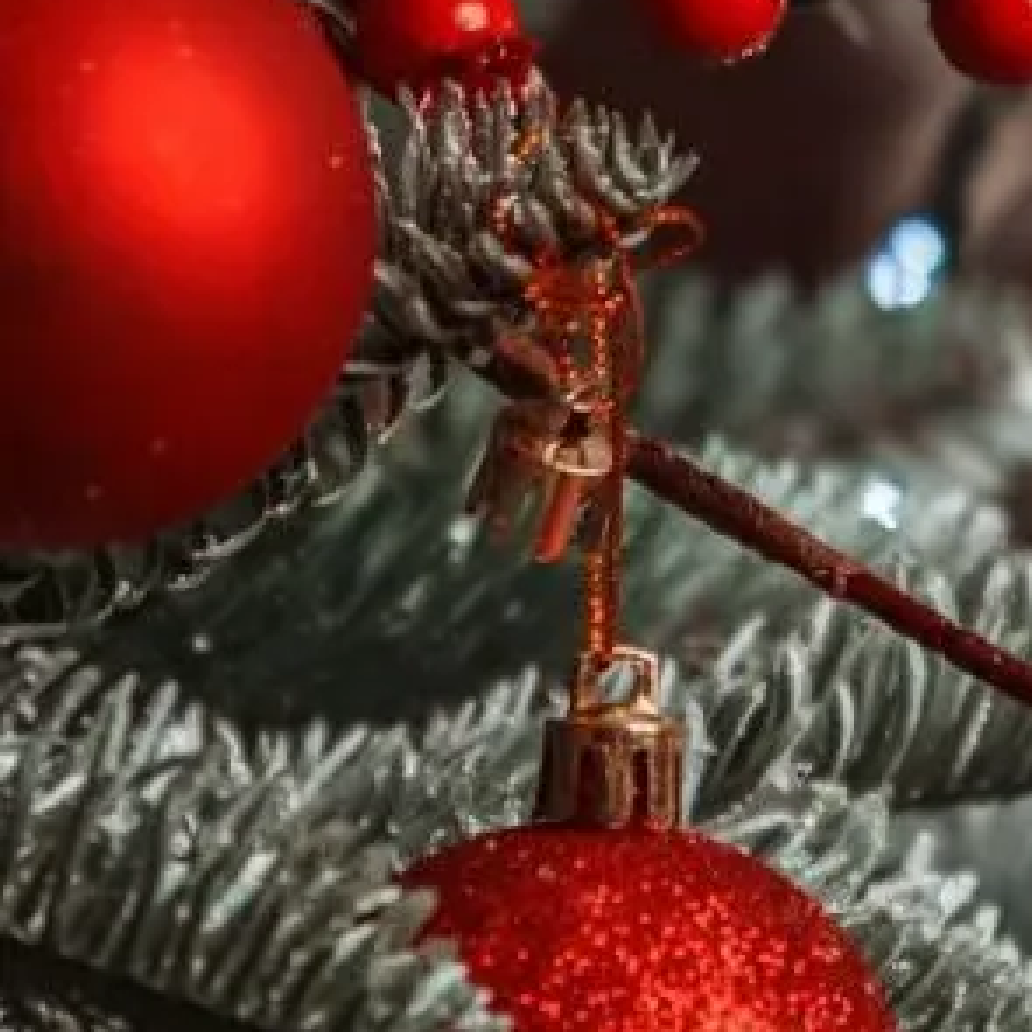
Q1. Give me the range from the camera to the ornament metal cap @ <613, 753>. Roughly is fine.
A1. Roughly 21 in from the viewpoint.

